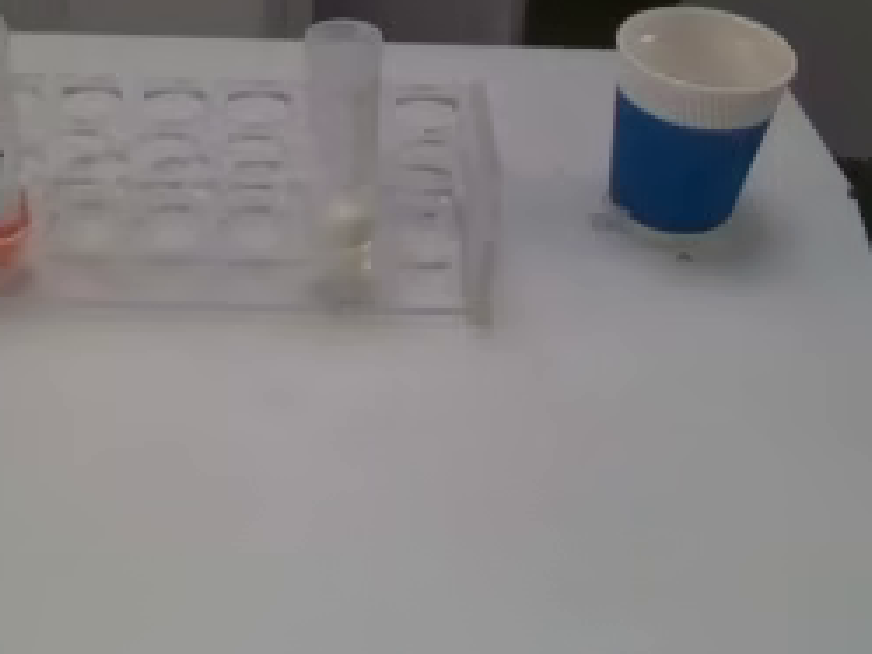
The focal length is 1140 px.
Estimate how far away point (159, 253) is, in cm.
49.4
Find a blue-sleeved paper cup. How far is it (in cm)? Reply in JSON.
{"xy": [709, 64], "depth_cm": 52.0}
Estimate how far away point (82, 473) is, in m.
0.416
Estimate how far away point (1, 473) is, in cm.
41.6
